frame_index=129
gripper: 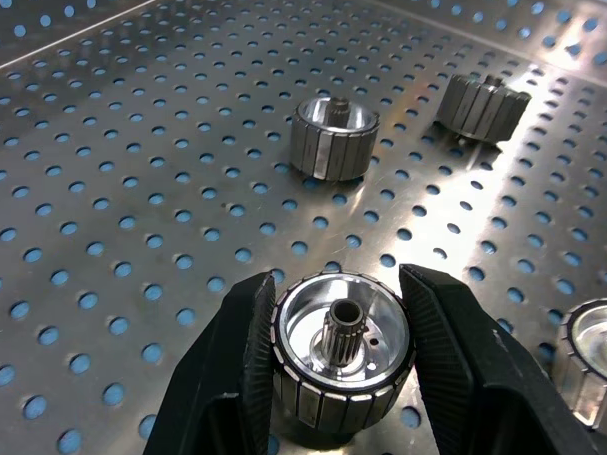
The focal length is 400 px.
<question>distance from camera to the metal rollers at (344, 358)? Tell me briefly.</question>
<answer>The depth of the metal rollers at (344, 358) is 9.3 cm.</answer>
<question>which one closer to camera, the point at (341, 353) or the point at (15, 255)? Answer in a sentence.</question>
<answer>Of the two, the point at (341, 353) and the point at (15, 255), the one nearest the camera is the point at (341, 353).</answer>
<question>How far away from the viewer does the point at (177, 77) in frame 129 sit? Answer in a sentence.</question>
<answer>The depth of the point at (177, 77) in frame 129 is 21.9 cm.</answer>
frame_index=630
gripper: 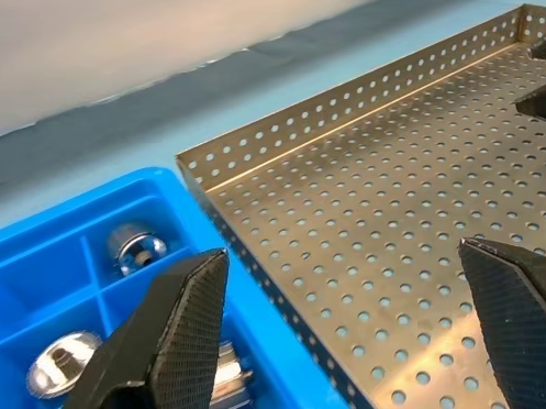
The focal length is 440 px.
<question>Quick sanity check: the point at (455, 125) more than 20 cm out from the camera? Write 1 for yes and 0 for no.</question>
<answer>1</answer>
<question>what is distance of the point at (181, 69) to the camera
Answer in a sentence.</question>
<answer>From the lens, the point at (181, 69) is about 63.4 cm away.</answer>
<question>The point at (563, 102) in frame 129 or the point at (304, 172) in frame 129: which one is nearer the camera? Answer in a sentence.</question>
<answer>Measured from the camera, the closer of the point at (563, 102) in frame 129 and the point at (304, 172) in frame 129 is the point at (304, 172) in frame 129.</answer>
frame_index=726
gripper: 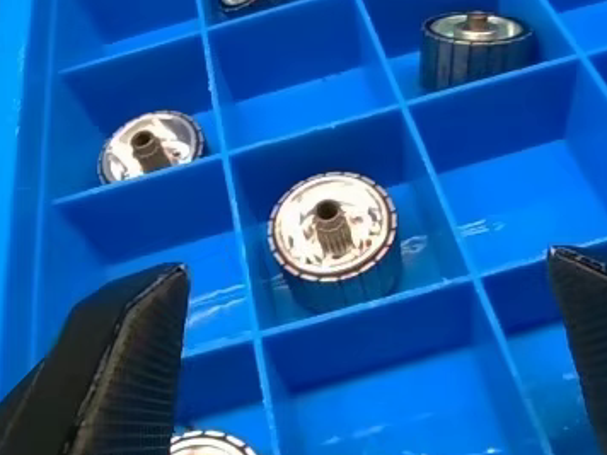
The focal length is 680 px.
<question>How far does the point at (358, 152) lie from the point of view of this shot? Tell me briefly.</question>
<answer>The point at (358, 152) sits 20.9 cm from the camera.</answer>
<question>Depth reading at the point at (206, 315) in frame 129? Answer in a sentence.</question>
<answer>The point at (206, 315) in frame 129 sits 13.2 cm from the camera.</answer>
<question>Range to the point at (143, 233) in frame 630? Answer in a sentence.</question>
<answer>The point at (143, 233) in frame 630 appears at a camera distance of 28.7 cm.</answer>
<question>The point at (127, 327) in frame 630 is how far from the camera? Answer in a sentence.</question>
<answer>The point at (127, 327) in frame 630 appears at a camera distance of 7.3 cm.</answer>
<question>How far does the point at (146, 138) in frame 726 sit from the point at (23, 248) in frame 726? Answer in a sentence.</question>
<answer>The real-world distance between the point at (23, 248) in frame 726 and the point at (146, 138) in frame 726 is approximately 6.1 cm.</answer>
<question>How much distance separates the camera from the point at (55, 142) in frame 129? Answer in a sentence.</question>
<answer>The point at (55, 142) in frame 129 is at a depth of 17.7 cm.</answer>
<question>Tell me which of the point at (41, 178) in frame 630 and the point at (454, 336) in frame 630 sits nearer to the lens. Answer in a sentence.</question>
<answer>Checking the point at (41, 178) in frame 630 against the point at (454, 336) in frame 630, the one with less depth is the point at (454, 336) in frame 630.</answer>
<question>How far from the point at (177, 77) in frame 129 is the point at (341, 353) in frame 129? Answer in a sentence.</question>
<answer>The point at (341, 353) in frame 129 and the point at (177, 77) in frame 129 are 18.8 cm apart.</answer>
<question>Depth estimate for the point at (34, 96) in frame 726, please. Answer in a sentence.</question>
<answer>Along the camera's viewing axis, the point at (34, 96) in frame 726 is 20.3 cm out.</answer>
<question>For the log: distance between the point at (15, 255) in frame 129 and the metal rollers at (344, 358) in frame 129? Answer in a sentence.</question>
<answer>A straight line from the point at (15, 255) in frame 129 to the metal rollers at (344, 358) in frame 129 would be 12.5 cm long.</answer>
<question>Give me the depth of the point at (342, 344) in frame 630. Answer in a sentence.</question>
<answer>The z-distance from the camera to the point at (342, 344) in frame 630 is 22.5 cm.</answer>
